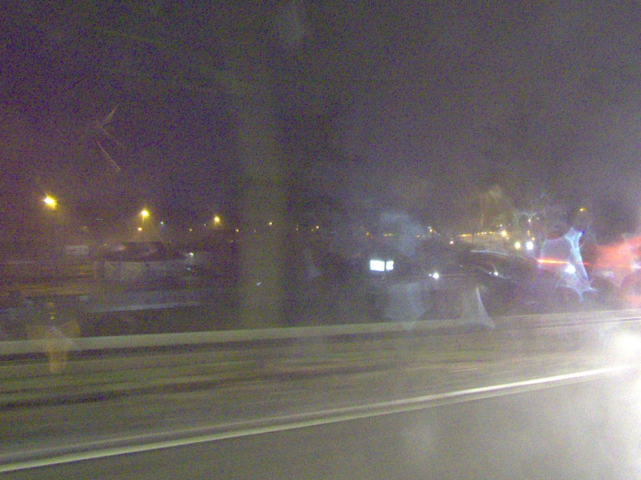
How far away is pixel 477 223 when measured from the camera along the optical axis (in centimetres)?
1726

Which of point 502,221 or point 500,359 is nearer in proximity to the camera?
point 500,359

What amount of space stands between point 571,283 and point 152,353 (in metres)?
13.7

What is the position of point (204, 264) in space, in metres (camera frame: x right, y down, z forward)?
(-2.20, 0.45, 10.52)

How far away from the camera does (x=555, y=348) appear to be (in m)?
8.51

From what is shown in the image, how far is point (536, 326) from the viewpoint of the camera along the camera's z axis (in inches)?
298

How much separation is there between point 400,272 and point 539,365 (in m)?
7.10

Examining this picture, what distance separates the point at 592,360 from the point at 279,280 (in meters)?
5.58

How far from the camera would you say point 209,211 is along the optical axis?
1040 cm

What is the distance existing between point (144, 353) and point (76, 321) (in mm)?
4711

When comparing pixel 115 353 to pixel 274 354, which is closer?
pixel 115 353

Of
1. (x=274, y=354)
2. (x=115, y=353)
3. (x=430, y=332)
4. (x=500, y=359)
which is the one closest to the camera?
(x=115, y=353)

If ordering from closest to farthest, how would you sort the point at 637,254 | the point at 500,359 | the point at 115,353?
the point at 115,353
the point at 500,359
the point at 637,254

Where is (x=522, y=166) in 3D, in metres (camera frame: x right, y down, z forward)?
(6.56, -2.30, 17.11)

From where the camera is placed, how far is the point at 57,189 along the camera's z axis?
12396 mm

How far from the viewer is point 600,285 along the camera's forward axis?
16.0 metres

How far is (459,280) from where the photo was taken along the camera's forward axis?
513 inches

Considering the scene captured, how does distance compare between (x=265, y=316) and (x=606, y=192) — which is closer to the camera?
(x=265, y=316)

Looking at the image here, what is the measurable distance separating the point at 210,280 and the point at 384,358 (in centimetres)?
395

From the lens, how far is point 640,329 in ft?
36.0

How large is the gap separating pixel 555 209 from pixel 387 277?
6.84 meters

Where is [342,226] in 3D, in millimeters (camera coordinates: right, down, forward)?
(703, -404, 16595)

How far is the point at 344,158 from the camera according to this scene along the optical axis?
1647 cm
